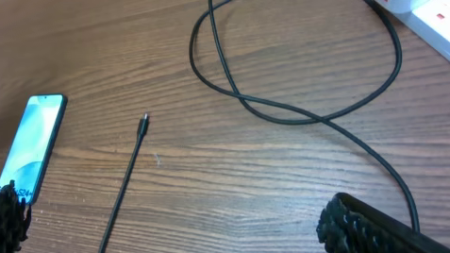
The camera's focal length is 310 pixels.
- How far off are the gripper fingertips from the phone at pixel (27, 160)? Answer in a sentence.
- I estimate 39.7 cm.
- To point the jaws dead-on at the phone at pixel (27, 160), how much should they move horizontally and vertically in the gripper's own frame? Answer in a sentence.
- You'd move 21.6 cm left and 18.9 cm down.
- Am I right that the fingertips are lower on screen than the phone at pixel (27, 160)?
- Yes.
